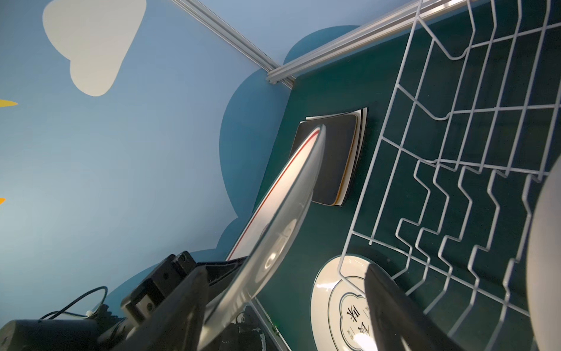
> How far off is the surface at (404, 14) from the surface at (192, 238)? Reply in plain English.
Straight-line distance, the surface at (192, 238) to the surface at (404, 14): 82.0 cm.
> Distance of the surface at (49, 99) relative to the surface at (137, 108)? Use a full sentence.
The distance of the surface at (137, 108) from the surface at (49, 99) is about 17.6 cm.
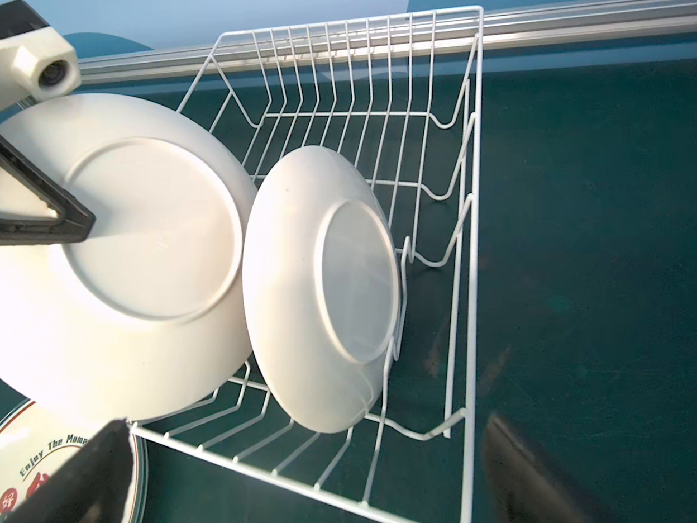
> How far off is the surface at (484, 399) from the surface at (688, 60)? Reply in plain English.
Straight-line distance, the surface at (688, 60) to the surface at (484, 399): 45.3 cm.
> Distance of the surface at (500, 490) relative to the surface at (524, 419)? Use a full sentence.
The distance of the surface at (524, 419) from the surface at (500, 490) is about 25.6 cm.
